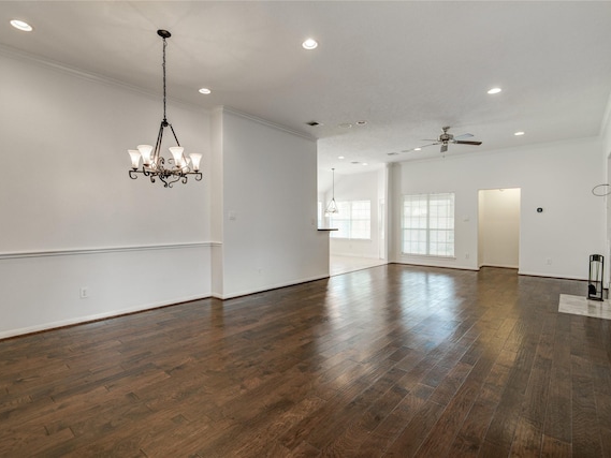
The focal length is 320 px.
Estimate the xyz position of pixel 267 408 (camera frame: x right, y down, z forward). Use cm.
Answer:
(-26, 121, 212)

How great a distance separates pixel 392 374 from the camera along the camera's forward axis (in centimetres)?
259

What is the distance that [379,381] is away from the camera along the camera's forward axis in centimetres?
248

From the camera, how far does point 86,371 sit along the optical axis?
264cm

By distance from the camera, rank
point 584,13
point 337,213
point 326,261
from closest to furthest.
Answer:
point 584,13 → point 326,261 → point 337,213

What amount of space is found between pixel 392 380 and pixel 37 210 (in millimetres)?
4059

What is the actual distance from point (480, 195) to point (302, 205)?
197 inches

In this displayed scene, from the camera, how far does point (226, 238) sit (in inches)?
197

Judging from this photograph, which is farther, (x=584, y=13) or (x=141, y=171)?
(x=141, y=171)

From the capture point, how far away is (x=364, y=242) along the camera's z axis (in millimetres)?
11089

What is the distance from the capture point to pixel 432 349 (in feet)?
10.2

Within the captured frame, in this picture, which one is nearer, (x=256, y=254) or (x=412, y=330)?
(x=412, y=330)

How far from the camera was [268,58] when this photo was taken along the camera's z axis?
343 centimetres

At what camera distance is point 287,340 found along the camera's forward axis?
3.33 m

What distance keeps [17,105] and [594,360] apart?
624cm

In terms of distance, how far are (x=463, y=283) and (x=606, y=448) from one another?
488cm

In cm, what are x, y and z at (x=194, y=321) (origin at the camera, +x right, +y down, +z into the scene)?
(-139, 116, 394)

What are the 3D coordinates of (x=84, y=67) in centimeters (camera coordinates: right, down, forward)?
(-259, -189, 365)

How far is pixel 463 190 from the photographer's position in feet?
27.3

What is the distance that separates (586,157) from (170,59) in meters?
8.12

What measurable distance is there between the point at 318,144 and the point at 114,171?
4.34 m

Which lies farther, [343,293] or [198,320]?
[343,293]

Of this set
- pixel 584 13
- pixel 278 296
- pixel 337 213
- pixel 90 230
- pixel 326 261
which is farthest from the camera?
pixel 337 213
